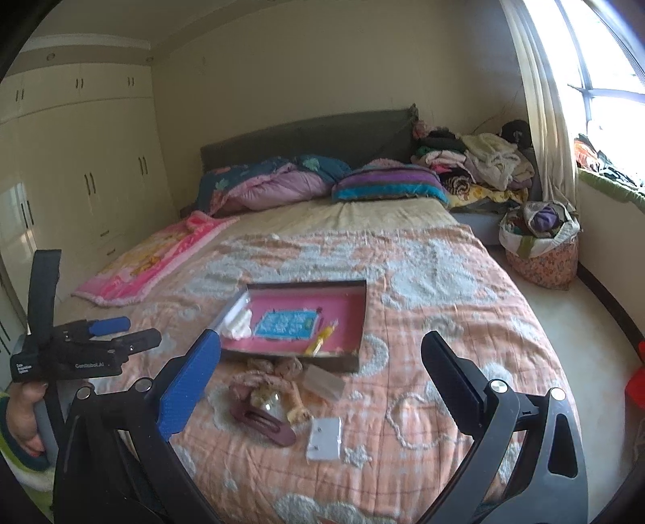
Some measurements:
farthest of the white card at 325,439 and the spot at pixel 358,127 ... spot at pixel 358,127
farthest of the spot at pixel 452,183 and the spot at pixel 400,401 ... spot at pixel 452,183
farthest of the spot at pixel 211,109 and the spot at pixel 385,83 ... spot at pixel 211,109
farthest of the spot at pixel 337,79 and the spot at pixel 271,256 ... spot at pixel 337,79
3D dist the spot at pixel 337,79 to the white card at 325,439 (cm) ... 257
